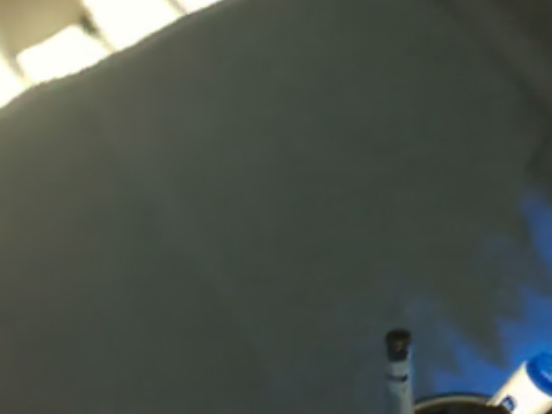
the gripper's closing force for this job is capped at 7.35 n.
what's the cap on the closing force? the closing force is capped at 7.35 n.
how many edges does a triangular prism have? nine edges
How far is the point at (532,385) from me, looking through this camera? 0.250 meters
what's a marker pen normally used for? it's normally used for writing or drawing on things like paper or boards.
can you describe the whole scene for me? a big, dark grey-green surface that looks like cloth fills most of the view, with bright light showing past its edge at the top left. near the bottom right there's a slim marker-like object with a dark top, next to a white object with a blue end and part of a round rim. a blue glow lights up the lower right side.
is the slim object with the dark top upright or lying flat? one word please upright
